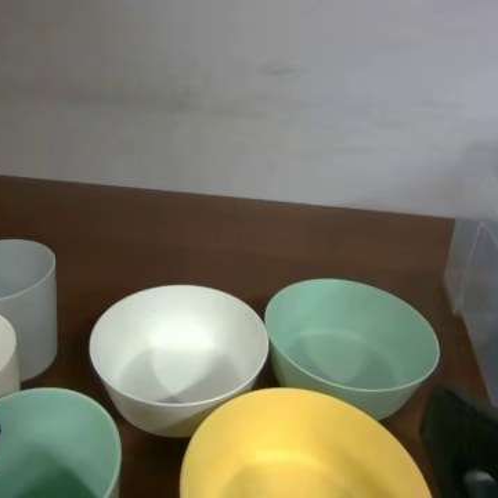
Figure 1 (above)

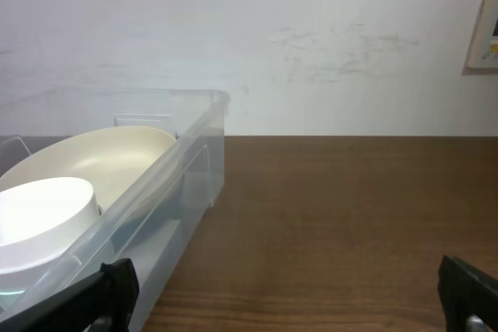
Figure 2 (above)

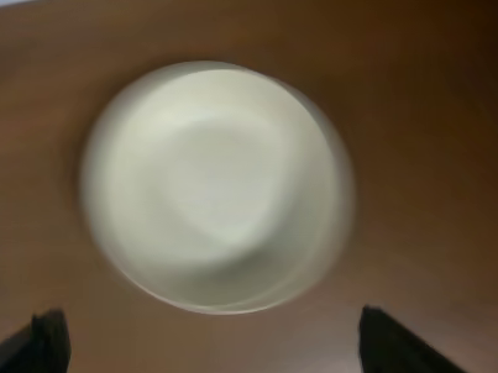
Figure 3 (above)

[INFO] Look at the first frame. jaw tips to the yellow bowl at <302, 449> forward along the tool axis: 11.5 cm
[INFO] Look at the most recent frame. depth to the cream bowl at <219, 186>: 37.7 cm
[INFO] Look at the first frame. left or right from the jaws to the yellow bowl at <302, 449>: right
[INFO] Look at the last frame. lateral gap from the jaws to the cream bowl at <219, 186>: 1.2 cm right
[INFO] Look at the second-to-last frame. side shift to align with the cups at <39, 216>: 19.6 cm left
